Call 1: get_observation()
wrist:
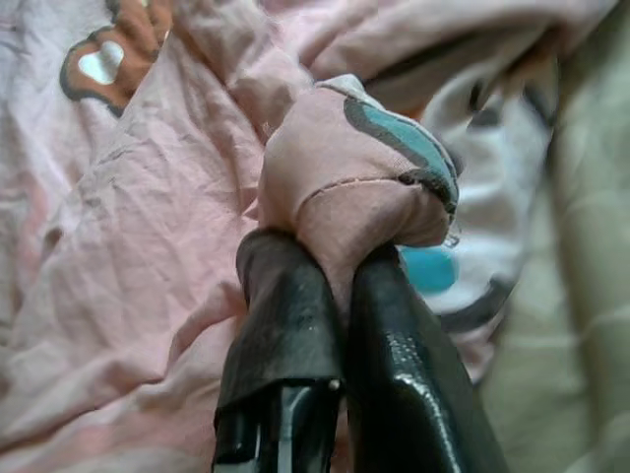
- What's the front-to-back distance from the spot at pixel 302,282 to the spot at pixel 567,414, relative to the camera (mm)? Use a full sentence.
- Compared with the spot at pixel 302,282, the spot at pixel 567,414 is farther from the lens by 95 millimeters.
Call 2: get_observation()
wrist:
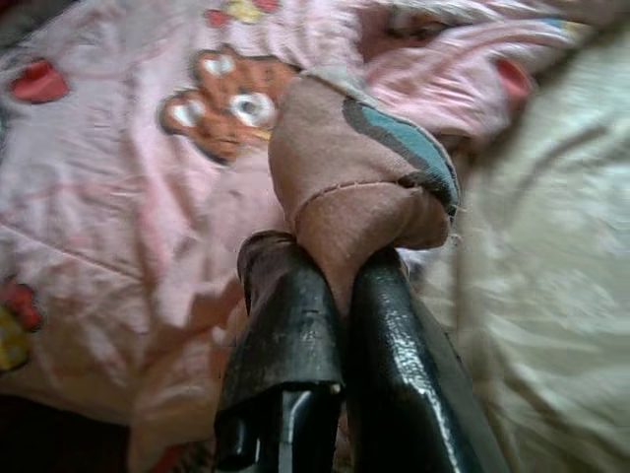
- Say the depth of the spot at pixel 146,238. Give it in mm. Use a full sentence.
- The z-distance from the camera to the spot at pixel 146,238 is 355 millimeters.
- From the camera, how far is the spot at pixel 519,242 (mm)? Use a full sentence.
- The scene depth at the spot at pixel 519,242 is 364 millimeters.
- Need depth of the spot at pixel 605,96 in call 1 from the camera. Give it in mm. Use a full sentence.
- The estimated depth of the spot at pixel 605,96 in call 1 from the camera is 222 millimeters.
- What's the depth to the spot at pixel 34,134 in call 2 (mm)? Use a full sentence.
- From the lens, the spot at pixel 34,134 in call 2 is about 457 millimeters away.
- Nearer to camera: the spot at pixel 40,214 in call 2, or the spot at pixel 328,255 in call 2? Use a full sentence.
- Of the spot at pixel 40,214 in call 2 and the spot at pixel 328,255 in call 2, nearest the camera position is the spot at pixel 328,255 in call 2.
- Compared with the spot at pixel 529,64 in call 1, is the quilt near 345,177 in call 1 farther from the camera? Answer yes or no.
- No
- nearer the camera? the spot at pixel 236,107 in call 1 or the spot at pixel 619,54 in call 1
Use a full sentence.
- Between the spot at pixel 236,107 in call 1 and the spot at pixel 619,54 in call 1, the one that comes first in depth is the spot at pixel 236,107 in call 1.
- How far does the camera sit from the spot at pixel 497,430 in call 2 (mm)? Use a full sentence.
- The distance between the lens and the spot at pixel 497,430 in call 2 is 287 millimeters.
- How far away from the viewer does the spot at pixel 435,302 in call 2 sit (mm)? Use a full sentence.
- The scene depth at the spot at pixel 435,302 in call 2 is 327 millimeters.
